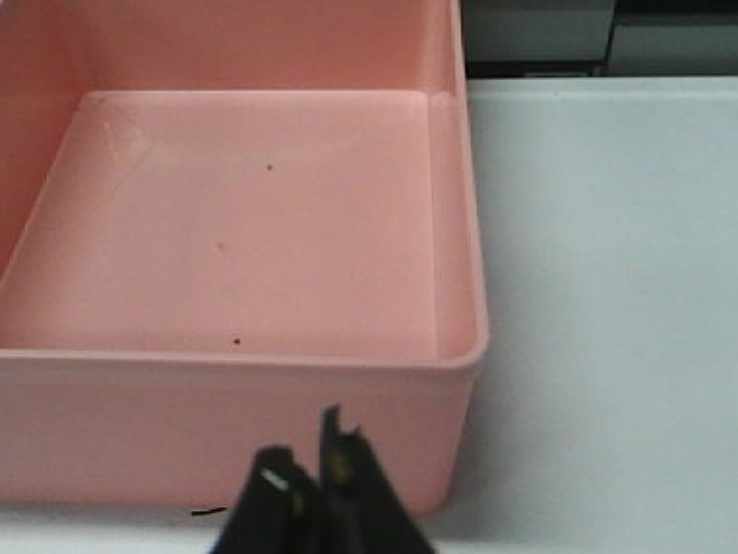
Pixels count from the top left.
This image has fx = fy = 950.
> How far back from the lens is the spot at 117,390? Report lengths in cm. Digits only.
31.6
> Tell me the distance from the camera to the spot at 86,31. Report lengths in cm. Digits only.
55.4
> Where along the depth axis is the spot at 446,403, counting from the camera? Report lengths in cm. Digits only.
31.8
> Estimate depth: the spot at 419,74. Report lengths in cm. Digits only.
57.2
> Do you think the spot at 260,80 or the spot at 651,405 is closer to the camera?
spot at 651,405
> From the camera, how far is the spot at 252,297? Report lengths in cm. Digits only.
45.9
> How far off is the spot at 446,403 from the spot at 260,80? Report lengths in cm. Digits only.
31.8
